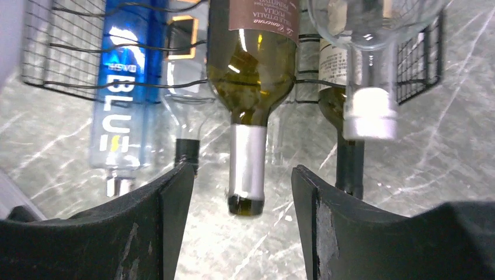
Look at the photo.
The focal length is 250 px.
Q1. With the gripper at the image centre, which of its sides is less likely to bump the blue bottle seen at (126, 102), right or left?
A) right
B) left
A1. A) right

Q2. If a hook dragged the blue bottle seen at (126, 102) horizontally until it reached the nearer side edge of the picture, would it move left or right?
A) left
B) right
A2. A) left

